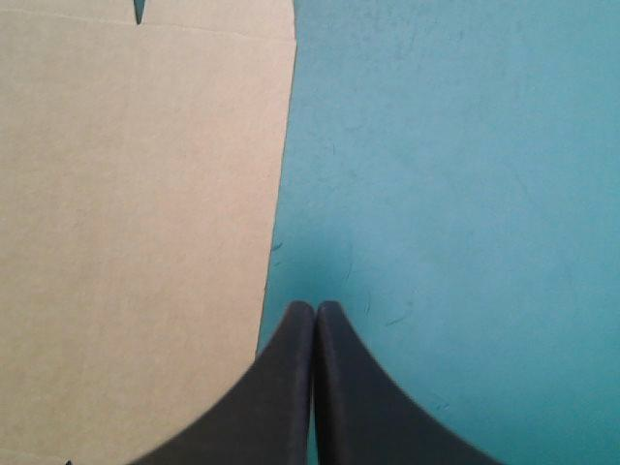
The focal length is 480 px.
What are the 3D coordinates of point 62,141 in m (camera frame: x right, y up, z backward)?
(-0.156, 0.043, -0.306)

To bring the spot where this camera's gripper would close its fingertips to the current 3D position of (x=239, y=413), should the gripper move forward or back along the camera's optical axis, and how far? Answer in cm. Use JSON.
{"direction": "back", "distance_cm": 5.1}

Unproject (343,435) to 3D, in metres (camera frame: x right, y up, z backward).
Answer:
(0.005, -0.031, -0.066)

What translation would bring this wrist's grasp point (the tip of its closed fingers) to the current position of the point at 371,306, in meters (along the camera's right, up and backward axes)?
(0.037, -0.028, -0.173)

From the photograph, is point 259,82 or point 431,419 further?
point 259,82

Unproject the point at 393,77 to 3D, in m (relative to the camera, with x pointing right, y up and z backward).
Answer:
(0.055, 0.086, -0.311)

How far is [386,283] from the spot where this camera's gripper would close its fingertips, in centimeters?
18.2

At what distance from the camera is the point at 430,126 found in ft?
1.009

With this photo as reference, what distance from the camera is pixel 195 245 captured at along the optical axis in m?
0.300

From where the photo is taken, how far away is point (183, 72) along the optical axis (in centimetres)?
31.1

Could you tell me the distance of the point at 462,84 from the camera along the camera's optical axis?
0.310 meters

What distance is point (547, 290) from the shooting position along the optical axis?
0.971 feet

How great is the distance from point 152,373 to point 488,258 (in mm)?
217

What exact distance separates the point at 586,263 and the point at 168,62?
0.958 ft

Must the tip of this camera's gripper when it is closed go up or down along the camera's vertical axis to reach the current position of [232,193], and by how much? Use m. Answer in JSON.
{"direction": "up", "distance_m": 0.043}

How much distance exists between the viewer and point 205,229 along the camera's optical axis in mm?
301

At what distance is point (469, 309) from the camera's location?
0.295 metres

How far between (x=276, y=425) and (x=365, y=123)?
0.258 meters

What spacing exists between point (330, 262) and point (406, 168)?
7.7 centimetres

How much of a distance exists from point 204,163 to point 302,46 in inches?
3.89

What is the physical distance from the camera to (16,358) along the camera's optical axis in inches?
11.50

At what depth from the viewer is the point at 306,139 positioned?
0.307 m

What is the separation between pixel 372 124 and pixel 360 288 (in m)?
0.105

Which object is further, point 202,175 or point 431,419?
point 202,175

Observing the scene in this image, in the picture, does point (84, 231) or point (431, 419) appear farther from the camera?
point (84, 231)
